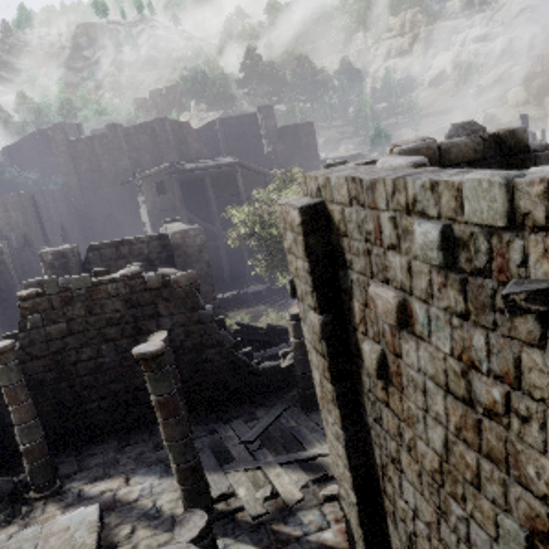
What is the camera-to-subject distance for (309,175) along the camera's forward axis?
804cm

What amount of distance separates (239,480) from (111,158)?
159 feet

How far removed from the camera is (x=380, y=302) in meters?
6.29

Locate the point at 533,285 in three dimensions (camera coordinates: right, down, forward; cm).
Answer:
(165, 7, 358)

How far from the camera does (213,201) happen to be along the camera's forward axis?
144ft

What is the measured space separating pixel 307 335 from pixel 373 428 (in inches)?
73.0

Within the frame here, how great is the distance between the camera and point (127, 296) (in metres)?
17.4

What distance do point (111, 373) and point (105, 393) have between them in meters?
0.63

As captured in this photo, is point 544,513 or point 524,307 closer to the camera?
point 524,307

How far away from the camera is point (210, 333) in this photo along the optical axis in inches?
711

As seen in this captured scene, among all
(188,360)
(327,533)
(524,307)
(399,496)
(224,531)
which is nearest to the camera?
(524,307)

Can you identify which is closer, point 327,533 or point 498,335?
point 498,335

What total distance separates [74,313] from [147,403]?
11.1ft

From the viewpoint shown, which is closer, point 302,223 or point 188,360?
point 302,223

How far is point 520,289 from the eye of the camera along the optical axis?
3.56 meters

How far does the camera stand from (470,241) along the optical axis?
14.8 feet

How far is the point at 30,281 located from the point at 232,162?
28.1m

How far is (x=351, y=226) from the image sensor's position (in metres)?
6.96

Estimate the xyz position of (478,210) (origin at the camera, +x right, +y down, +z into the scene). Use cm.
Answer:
(150, -46, 419)

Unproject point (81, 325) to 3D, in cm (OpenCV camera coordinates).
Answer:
(-535, 152, 1729)

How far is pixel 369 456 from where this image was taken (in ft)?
27.6

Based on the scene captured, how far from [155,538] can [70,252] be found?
1337 centimetres

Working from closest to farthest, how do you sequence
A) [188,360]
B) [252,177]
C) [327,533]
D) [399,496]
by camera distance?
1. [399,496]
2. [327,533]
3. [188,360]
4. [252,177]
